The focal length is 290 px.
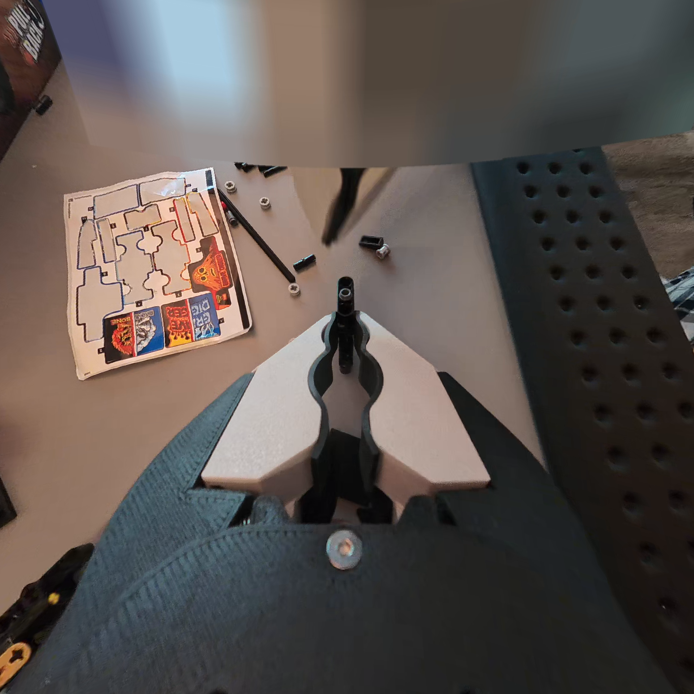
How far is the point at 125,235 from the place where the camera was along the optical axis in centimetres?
20.2

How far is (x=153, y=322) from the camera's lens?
0.18m

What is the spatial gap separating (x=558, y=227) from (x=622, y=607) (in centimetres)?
21.0

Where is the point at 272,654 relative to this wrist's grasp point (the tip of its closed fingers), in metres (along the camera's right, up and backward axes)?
(-0.010, -0.056, 0.113)

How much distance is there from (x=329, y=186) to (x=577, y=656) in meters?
0.11

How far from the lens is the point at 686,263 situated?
1.09 meters

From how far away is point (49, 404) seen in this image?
0.17 meters

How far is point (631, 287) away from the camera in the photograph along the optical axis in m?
0.18

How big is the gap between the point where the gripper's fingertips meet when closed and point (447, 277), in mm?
93

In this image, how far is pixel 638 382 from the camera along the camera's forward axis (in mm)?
163

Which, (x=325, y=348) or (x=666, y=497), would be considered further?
(x=666, y=497)

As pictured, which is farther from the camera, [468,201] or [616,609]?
[468,201]

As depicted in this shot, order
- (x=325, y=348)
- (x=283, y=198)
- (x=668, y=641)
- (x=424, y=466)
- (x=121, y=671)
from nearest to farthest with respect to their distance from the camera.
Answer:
1. (x=121, y=671)
2. (x=424, y=466)
3. (x=325, y=348)
4. (x=668, y=641)
5. (x=283, y=198)

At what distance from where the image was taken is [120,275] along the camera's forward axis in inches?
7.60

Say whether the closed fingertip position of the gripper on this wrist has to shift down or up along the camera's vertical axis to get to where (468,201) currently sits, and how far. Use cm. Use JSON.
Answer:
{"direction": "up", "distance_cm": 9.7}

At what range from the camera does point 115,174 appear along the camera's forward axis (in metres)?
0.22

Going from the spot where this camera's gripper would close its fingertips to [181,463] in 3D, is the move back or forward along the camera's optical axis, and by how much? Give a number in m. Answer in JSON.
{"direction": "back", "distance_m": 0.085}

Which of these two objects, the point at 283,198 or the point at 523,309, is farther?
the point at 283,198

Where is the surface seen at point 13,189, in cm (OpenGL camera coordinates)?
(-24.1, 11.4, -21.0)

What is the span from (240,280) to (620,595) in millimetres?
261

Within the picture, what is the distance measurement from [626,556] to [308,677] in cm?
18.0

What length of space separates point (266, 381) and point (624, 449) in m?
0.19

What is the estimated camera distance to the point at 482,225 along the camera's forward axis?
0.22 meters

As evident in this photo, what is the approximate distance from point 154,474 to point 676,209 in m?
1.85

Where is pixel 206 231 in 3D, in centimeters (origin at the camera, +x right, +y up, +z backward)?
(-9.9, 8.1, -20.4)

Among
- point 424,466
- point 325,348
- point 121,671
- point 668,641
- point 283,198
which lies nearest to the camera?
point 121,671

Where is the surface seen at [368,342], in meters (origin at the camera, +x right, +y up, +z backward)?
(0.008, 0.002, -0.110)
